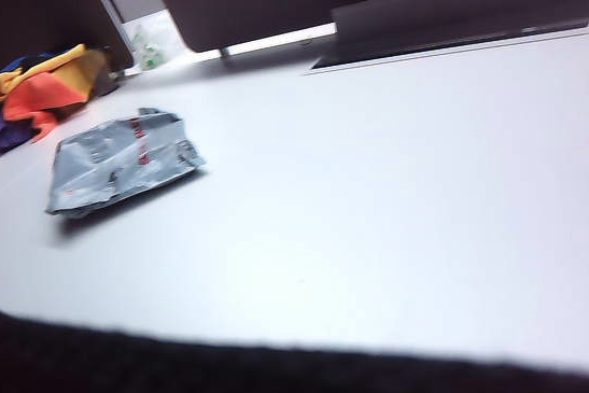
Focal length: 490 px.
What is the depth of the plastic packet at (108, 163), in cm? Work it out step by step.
Real span ≈ 21.0 cm
Endpoints: (51, 186), (184, 134)
Span in pixels = √((184 − 51)² + (186 − 134)²) = 143 px
Depth = focal length × real span ÷ span in pixels = 490 × 21.0 ÷ 143 = 72.0 cm
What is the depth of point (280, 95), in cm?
80.8
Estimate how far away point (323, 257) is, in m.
0.428
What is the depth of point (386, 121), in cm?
58.6
